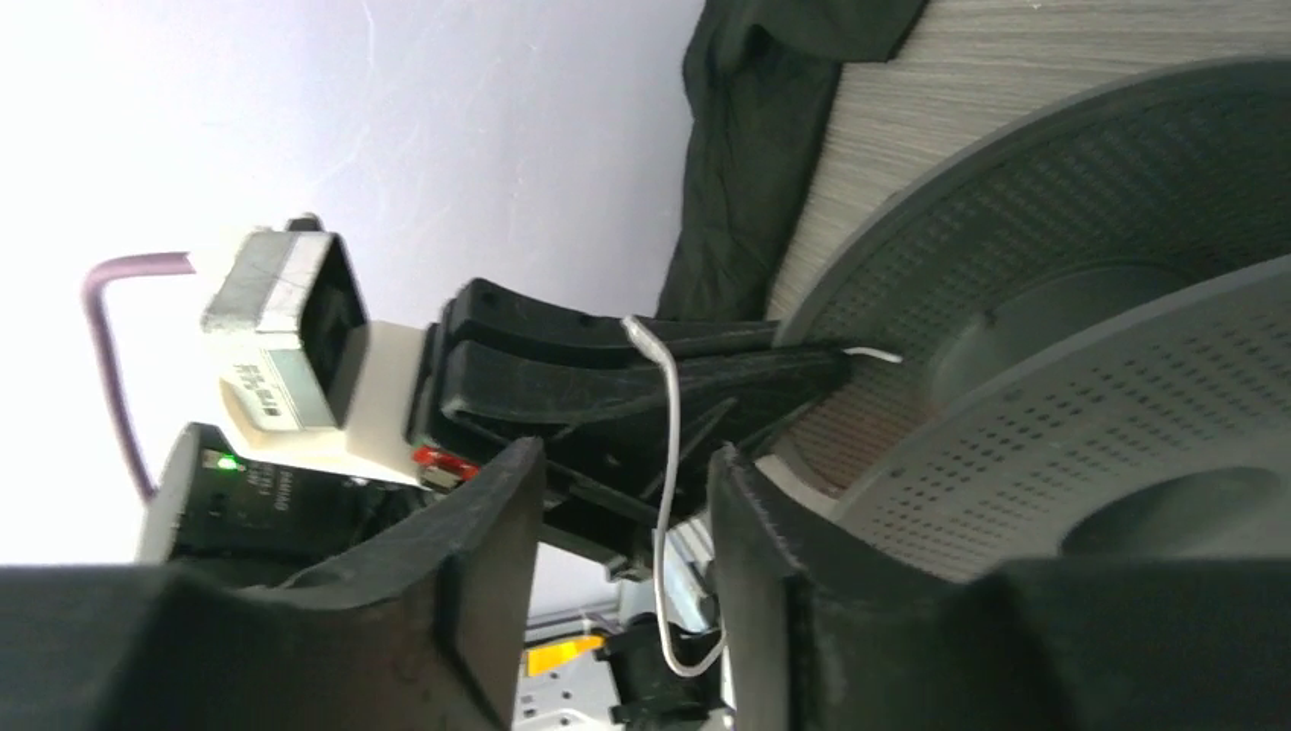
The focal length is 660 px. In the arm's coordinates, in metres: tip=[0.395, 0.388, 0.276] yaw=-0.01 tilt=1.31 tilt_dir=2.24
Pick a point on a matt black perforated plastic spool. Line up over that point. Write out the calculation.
Matt black perforated plastic spool: pixel (1141, 175)
Where the gripper would land: (1257, 413)
Error right in the picture: about 0.035 m (measured in the arm's xy plane; from this camera angle, the point appears left of the landing spot)
Error up in the picture: about 0.067 m
Picture right, in the arm's axes = (cos(yaw), sin(yaw)) = (cos(-0.01), sin(-0.01)) = (1.000, -0.010)
Picture up, in the arm's axes = (-sin(yaw), cos(yaw)) = (0.010, 1.000)
Move = error right * picture right + error up * picture up = 0.035 * (1.000, -0.010) + 0.067 * (0.010, 1.000) = (0.036, 0.067) m
New position = tip + move = (0.395, 0.388) + (0.036, 0.067) = (0.431, 0.455) m
Length of the move = sqrt(0.036^2 + 0.067^2) = 0.076 m
Lined up before the move (within 0.02 m)? 0.076 >= 0.02, so no
